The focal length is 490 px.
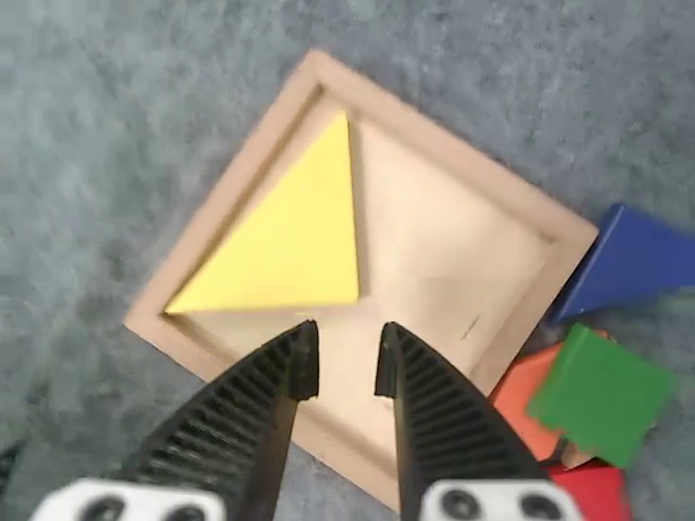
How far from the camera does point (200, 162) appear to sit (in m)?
0.206

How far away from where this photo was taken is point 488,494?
0.076 metres

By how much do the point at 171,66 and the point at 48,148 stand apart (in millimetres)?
63

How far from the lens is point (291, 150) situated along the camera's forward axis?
0.191 meters

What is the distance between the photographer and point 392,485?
0.184 m

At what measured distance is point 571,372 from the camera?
167mm

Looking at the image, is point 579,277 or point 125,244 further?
point 125,244

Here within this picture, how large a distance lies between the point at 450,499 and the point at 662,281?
5.49 inches

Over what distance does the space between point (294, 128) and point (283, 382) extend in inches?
4.57

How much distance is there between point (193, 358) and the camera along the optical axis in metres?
0.191

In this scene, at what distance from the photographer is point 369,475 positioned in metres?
0.186

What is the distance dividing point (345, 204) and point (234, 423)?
4.37 inches

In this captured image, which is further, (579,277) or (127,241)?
(127,241)

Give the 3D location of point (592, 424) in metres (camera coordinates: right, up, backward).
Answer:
(0.084, -0.057, -0.166)

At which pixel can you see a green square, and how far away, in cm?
[597, 392], 16.5 cm

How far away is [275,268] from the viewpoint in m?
0.189

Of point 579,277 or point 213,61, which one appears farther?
point 213,61

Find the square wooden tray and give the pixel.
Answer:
[230,200]

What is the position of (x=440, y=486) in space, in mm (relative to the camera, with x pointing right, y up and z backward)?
(15, -36, -77)
